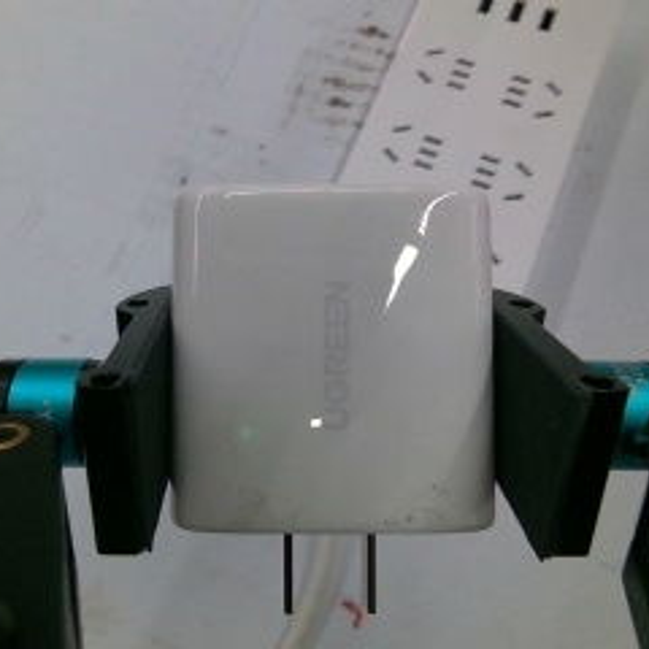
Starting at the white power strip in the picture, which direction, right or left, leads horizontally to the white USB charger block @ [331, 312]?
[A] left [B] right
[A] left

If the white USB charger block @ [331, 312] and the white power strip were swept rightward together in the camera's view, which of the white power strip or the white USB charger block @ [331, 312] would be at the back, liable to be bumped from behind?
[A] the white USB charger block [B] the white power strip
[A] the white USB charger block

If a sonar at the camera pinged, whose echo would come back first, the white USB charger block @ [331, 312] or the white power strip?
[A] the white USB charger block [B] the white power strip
[A] the white USB charger block

